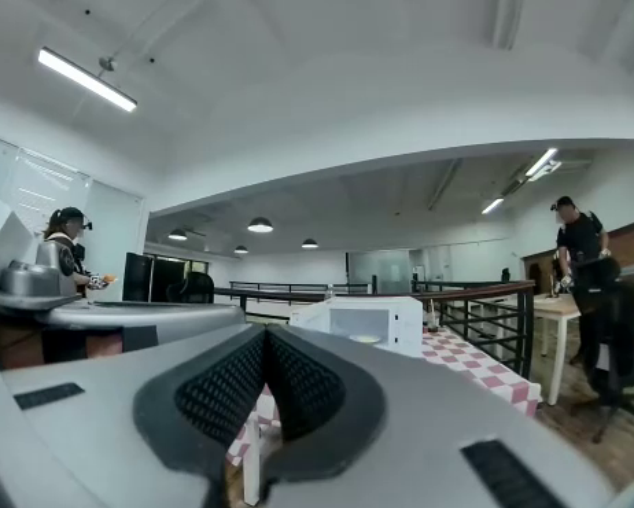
> Which object lies further away from the lens, the spot at pixel (316, 169) or the spot at pixel (137, 142)? Return JSON.
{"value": "spot at pixel (137, 142)"}
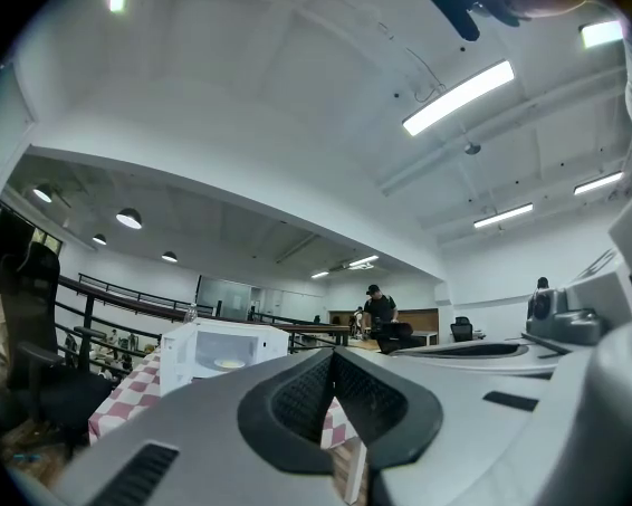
> Which object lies further away from the lens, the spot at pixel (278, 254) or the spot at pixel (410, 175)? Return JSON.
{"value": "spot at pixel (278, 254)"}
